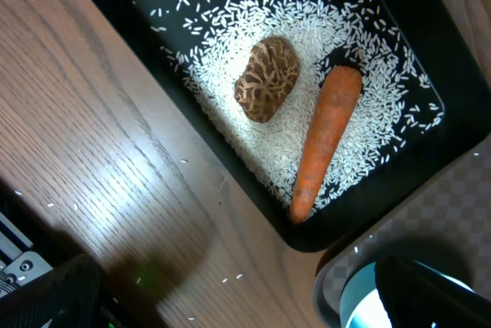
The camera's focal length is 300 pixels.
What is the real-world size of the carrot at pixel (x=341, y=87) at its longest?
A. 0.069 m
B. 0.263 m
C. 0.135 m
C. 0.135 m
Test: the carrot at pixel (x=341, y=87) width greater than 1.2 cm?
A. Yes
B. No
A. Yes
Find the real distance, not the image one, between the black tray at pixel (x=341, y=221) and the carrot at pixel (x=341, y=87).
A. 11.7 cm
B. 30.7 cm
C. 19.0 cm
A. 11.7 cm
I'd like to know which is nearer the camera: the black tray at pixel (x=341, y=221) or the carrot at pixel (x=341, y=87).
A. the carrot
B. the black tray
A. the carrot
